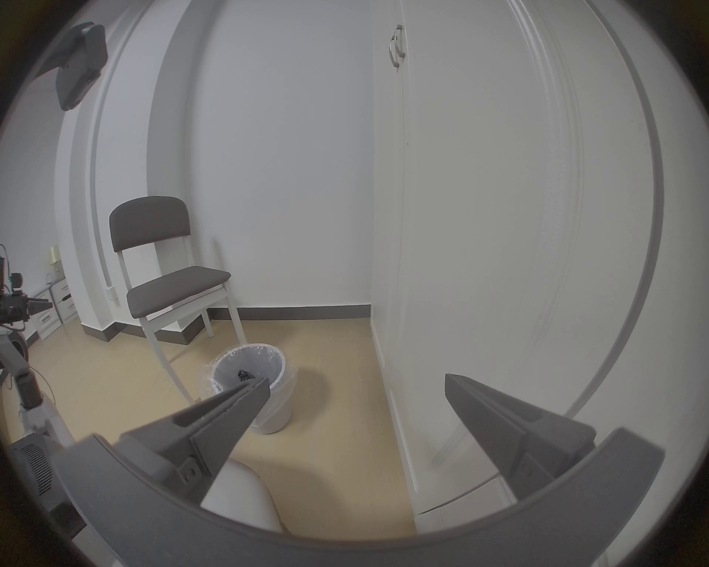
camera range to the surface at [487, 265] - 16.4 centimetres
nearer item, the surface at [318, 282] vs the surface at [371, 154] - the surface at [371, 154]
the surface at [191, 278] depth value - 60.4 centimetres
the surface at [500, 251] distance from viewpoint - 14.6 centimetres
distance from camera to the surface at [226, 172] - 81.0 centimetres
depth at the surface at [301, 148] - 81.1 centimetres
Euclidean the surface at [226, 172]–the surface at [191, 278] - 61.0 centimetres
